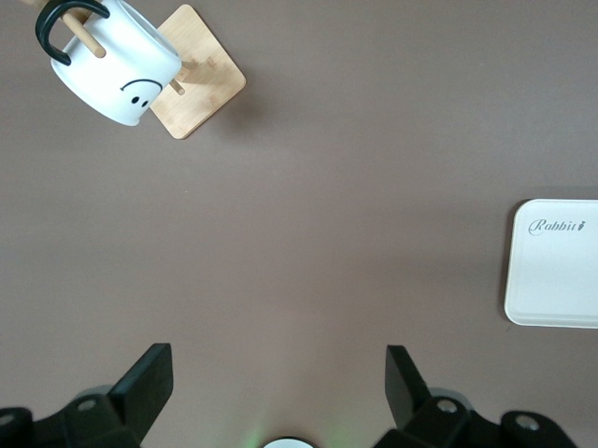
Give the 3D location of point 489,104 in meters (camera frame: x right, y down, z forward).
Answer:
(0.301, -0.200, 0.579)

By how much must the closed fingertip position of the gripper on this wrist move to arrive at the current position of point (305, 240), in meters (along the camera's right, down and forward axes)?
(0.016, -0.040, 0.482)

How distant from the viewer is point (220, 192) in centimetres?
64.5

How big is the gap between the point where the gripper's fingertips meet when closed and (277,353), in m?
0.556

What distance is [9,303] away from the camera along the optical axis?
0.724 meters

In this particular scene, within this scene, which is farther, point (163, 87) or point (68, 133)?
point (68, 133)

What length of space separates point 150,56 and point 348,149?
1.171 feet

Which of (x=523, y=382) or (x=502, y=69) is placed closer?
(x=502, y=69)

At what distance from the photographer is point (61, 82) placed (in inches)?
25.04

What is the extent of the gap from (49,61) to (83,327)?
500 millimetres

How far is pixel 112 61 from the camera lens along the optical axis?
318mm

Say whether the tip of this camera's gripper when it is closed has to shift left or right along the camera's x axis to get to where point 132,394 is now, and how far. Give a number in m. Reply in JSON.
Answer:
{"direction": "left", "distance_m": 0.045}

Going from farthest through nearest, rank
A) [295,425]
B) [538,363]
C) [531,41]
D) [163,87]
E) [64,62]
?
[295,425] > [538,363] > [531,41] > [163,87] > [64,62]

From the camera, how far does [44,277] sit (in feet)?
2.319

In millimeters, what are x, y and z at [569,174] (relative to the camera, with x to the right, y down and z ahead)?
(437, -88, 586)

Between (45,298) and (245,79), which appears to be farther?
(45,298)

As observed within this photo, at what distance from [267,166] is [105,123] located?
30.4 centimetres

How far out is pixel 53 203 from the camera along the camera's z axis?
2.222 feet

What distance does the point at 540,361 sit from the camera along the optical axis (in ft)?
2.115

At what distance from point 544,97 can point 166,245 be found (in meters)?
0.687

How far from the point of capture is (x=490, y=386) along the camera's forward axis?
66.2 cm

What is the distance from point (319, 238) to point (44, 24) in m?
0.461

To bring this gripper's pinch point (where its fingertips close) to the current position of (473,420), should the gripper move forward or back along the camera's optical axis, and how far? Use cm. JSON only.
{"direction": "back", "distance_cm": 6.3}

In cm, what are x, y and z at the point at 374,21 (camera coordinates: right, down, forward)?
(11.5, -32.9, 57.3)

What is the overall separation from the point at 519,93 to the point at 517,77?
0.97 inches

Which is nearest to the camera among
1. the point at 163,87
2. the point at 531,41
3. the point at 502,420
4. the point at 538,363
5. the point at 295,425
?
the point at 502,420

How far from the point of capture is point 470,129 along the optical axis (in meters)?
0.588
